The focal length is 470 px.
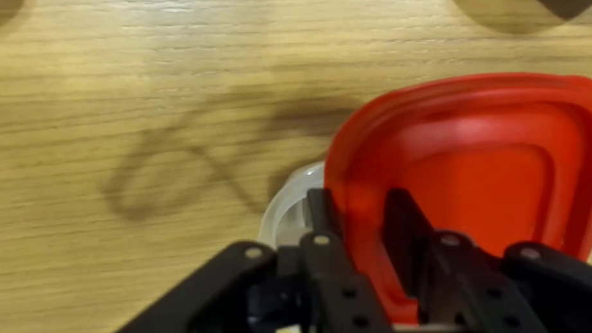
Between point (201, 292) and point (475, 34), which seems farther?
point (475, 34)

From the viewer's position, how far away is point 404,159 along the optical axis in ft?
0.560

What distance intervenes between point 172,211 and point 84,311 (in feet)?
0.356

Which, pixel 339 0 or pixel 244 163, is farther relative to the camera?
pixel 244 163

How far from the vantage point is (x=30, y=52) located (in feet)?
0.923

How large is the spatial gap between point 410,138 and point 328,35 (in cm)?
14.8

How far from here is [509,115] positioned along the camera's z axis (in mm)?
175

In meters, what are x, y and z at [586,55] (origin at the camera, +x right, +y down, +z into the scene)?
(0.189, -0.073, 0.320)

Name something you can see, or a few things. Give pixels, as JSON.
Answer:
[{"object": "bowl", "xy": [292, 204]}]

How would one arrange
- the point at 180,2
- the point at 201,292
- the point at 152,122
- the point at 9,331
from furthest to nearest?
the point at 9,331
the point at 152,122
the point at 180,2
the point at 201,292

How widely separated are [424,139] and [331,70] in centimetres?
14.6

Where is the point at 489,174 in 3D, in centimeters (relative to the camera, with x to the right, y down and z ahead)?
(7.4, 0.3, 18.6)

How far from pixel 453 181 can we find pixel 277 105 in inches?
5.95

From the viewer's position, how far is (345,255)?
0.399 ft

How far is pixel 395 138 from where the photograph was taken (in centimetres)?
16.7

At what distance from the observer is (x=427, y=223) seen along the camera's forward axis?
0.142 metres

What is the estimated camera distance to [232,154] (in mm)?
317

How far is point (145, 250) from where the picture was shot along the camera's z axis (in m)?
0.335
